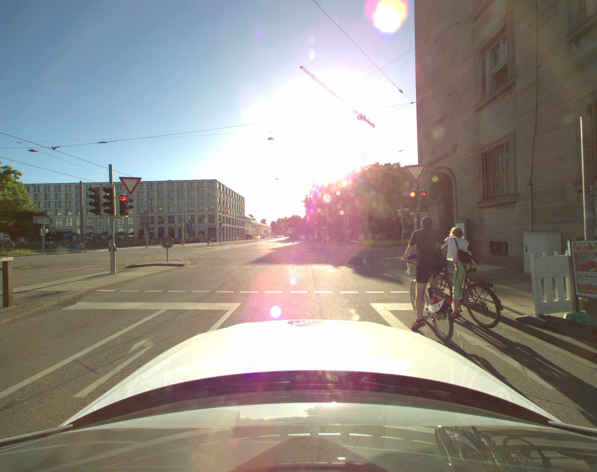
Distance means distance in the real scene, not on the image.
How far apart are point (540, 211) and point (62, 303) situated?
1356cm

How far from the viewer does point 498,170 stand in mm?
8843

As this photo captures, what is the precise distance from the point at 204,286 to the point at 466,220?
35.5ft

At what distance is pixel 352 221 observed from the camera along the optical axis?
43.5 metres

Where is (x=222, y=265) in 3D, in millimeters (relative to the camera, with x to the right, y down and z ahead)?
(-4337, 1622, 12086)

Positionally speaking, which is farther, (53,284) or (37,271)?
(37,271)

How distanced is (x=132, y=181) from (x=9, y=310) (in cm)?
605

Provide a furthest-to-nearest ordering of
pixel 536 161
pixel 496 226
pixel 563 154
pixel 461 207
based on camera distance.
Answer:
pixel 461 207 > pixel 496 226 > pixel 536 161 > pixel 563 154

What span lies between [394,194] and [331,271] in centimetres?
3785

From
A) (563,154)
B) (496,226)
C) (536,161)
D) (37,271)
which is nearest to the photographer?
(563,154)

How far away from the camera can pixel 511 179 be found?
7.92 meters

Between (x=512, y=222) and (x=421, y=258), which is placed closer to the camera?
(x=421, y=258)

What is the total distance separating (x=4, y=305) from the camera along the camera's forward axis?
4.89 metres

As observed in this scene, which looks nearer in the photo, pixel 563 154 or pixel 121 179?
pixel 563 154

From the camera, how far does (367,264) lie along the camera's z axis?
39.4 feet

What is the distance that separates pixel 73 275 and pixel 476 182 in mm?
17757

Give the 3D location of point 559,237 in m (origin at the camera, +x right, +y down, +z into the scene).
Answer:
(7.48, 0.09, 6.52)

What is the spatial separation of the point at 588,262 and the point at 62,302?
34.4 feet

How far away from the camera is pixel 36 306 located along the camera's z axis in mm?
4796

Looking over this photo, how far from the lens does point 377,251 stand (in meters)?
19.9

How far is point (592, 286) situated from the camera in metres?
3.45

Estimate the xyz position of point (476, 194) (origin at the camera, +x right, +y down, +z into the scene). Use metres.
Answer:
(7.49, -1.69, 9.61)

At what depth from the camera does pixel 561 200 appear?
21.2 ft
